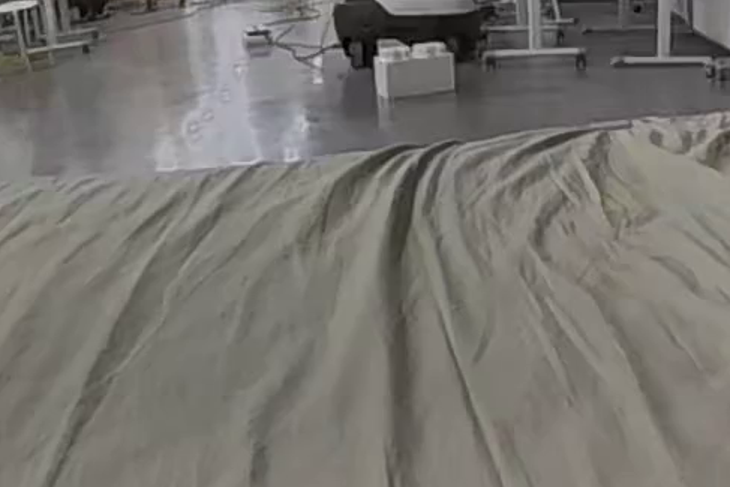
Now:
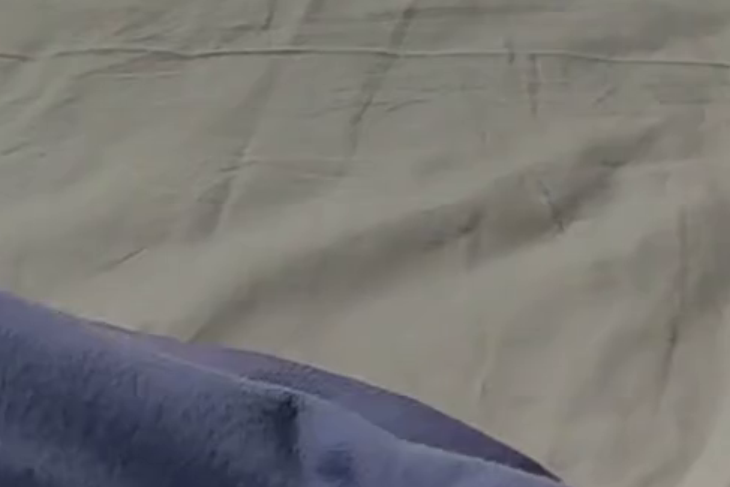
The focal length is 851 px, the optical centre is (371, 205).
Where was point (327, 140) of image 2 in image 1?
out of view
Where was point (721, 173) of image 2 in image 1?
out of view
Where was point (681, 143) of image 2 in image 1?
out of view
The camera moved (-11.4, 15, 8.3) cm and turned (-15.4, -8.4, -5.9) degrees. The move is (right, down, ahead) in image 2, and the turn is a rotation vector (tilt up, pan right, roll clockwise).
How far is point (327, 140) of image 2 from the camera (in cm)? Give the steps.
In image 1: out of view, so can't triangulate
Depth: about 25.9 cm
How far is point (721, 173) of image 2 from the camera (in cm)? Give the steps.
In image 1: out of view, so can't triangulate
Depth: about 23.4 cm
